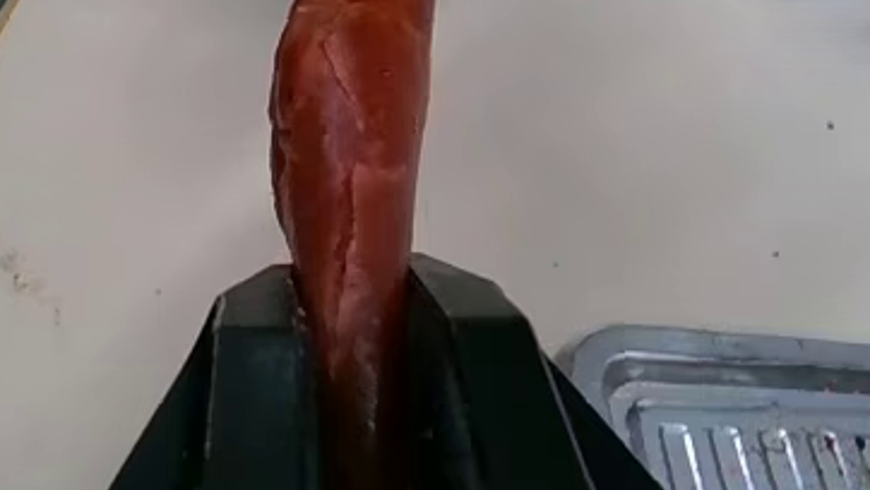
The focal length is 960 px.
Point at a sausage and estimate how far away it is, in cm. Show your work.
Position in the image: (356, 186)
Edge pixels: (281, 227), (411, 232)
Size in pixels = √((411 - 281)² + (232 - 227)²) = 130 px
True size ≈ 1.2 cm
Distance from the camera = focal length × true size / size in pixels = 960 × 1.2 / 130 = 8.9 cm
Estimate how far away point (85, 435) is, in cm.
21.4
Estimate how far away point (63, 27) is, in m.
0.291
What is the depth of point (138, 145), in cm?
26.8
